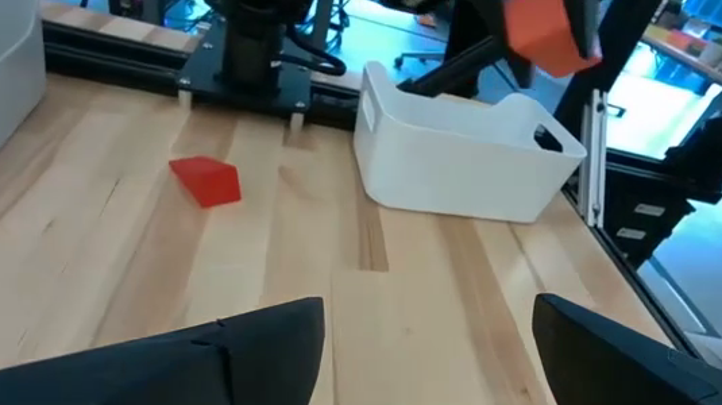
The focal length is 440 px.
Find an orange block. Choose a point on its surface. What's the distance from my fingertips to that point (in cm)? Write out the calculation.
Where the fingertips would meet: at (429, 315), depth ≈ 11.0 cm
Orange block: at (205, 174), depth ≈ 32.6 cm
Ahead = object depth − fingertip depth = 32.6 − 11.0 = 21.6 cm
Right of the fingertips ≈ -14.7 cm
Down from the fingertips ≈ -6.7 cm
Straight-line distance = √(ahead² + right² + down²) = √(21.6² + (-14.7)² + (-6.7)²) = 27.0 cm
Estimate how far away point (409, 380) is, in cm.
25.7
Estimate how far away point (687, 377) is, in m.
0.064
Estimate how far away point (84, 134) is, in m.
0.349
